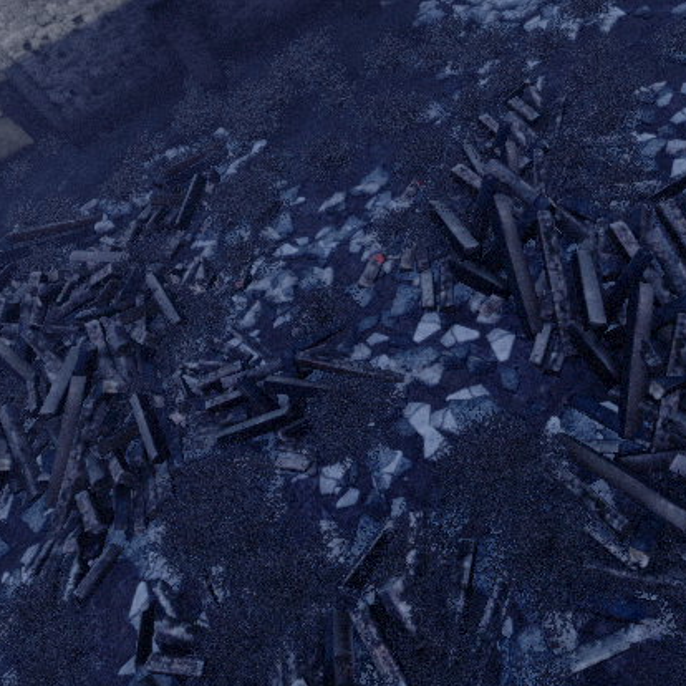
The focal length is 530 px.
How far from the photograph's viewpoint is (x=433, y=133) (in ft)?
28.4

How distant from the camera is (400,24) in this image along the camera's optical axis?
40.7ft

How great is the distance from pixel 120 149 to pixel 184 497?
11368mm

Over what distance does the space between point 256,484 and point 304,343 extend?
2110 millimetres

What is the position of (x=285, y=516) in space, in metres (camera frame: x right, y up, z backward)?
(-0.61, -2.00, -6.20)

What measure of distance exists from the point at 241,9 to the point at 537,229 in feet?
37.5

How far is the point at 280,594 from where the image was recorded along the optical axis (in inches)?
221

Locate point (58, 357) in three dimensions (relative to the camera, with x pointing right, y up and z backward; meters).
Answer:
(-4.65, -0.26, -9.66)

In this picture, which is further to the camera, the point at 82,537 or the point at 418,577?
the point at 82,537

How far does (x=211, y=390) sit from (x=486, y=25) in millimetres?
8989

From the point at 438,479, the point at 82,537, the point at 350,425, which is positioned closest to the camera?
the point at 438,479

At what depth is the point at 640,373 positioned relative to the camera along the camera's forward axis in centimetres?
496

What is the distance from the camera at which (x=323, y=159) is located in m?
9.92

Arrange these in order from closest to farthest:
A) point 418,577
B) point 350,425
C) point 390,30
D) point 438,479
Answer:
point 418,577
point 438,479
point 350,425
point 390,30

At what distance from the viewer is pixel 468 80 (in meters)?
9.89

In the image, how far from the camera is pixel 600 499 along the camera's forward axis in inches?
171

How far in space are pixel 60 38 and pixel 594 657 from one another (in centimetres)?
1647

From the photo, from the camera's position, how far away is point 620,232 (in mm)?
5786

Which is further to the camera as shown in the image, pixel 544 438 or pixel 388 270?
pixel 388 270

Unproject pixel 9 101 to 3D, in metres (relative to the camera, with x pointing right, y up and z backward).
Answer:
(-8.60, 6.32, -15.57)

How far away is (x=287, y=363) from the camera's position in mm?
7054

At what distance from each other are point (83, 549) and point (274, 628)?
3.32 metres

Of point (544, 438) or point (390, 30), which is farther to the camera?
point (390, 30)
